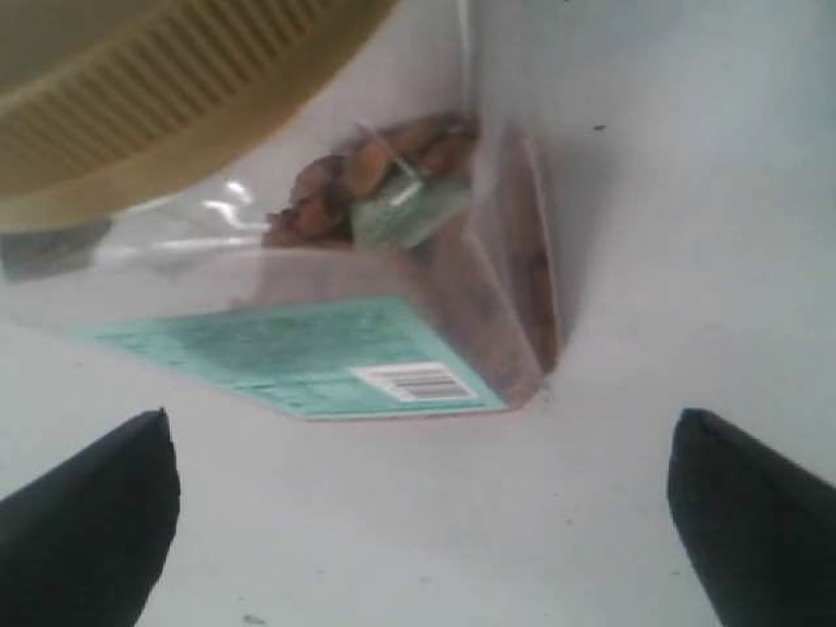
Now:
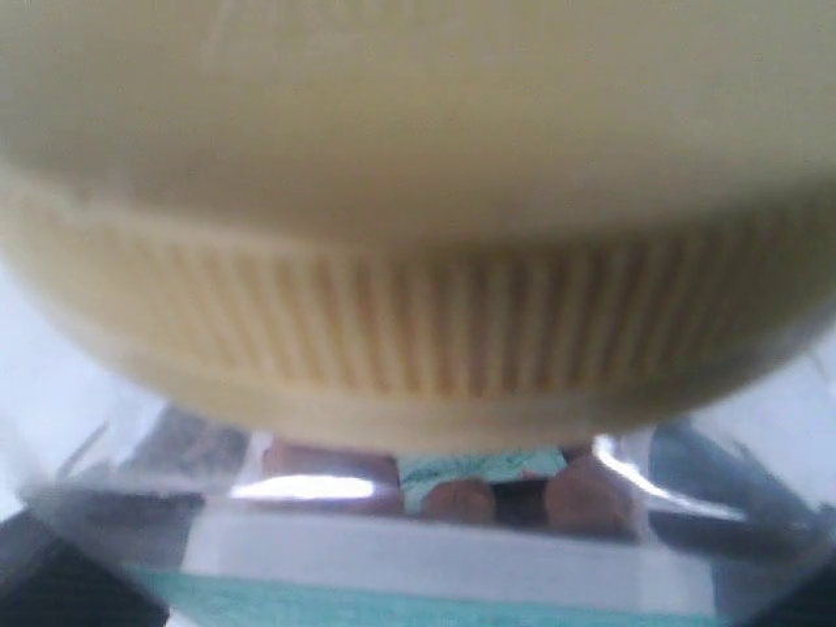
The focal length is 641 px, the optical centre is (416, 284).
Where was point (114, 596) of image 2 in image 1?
on the gripper
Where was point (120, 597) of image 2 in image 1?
on the gripper
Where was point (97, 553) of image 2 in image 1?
on the gripper
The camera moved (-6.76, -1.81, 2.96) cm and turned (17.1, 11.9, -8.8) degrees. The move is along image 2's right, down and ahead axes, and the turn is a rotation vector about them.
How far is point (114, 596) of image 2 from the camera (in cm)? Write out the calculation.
Same point in image 1: it moves with the camera, so can't triangulate
Estimated depth ≈ 9.0 cm
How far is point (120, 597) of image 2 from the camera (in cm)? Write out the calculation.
Same point in image 1: it moves with the camera, so can't triangulate
Estimated depth ≈ 9.2 cm
